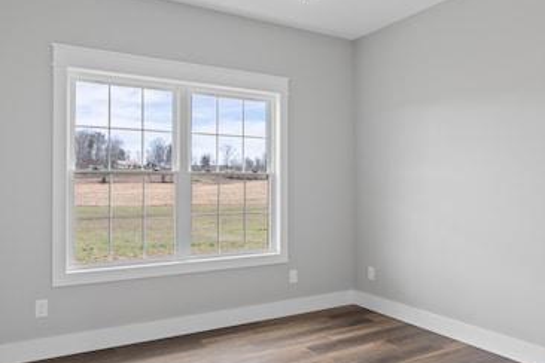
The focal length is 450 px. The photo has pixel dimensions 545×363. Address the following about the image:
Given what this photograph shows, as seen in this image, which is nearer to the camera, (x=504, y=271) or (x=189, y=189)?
(x=504, y=271)

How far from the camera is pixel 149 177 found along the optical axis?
152 inches

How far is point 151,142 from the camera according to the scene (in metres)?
3.88

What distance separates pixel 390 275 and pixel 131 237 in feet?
8.04

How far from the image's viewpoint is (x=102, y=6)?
3.60 m

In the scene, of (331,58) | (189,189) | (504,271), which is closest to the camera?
(504,271)

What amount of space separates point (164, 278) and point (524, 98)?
3152 mm

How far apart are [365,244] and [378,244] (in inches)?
8.0

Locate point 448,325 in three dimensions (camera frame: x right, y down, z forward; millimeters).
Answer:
(1500, 1221, 3755)

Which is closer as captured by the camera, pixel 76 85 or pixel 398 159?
pixel 76 85

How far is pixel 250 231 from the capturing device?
436 centimetres

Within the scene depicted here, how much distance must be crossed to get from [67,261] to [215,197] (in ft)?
4.37

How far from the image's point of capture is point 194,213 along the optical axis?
13.3ft

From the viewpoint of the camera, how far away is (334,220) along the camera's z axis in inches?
186

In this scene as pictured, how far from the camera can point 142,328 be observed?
12.1ft

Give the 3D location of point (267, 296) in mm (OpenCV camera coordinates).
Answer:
(-44, 1108, 4300)

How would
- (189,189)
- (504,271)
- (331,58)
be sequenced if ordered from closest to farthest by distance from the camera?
(504,271) < (189,189) < (331,58)

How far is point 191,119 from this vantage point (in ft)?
13.3

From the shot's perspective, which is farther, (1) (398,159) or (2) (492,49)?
(1) (398,159)

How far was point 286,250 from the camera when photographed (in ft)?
14.4

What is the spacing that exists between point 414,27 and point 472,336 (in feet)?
9.03

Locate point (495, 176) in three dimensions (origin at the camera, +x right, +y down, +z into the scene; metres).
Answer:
(1.73, -0.04, 3.45)

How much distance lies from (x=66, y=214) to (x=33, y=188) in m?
0.30
